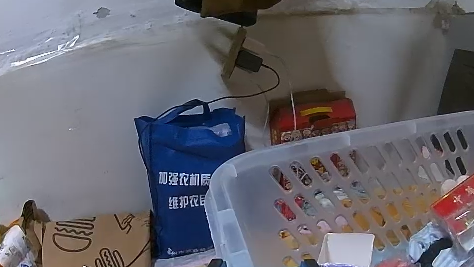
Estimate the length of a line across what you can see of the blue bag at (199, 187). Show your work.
Physical size ≈ 37.8 cm
Endpoints: (186, 102), (209, 248)
Apparent size = √((209 - 186)² + (248 - 102)²) = 148 px
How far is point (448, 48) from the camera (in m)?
1.21
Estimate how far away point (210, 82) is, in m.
0.94
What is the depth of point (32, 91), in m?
0.77
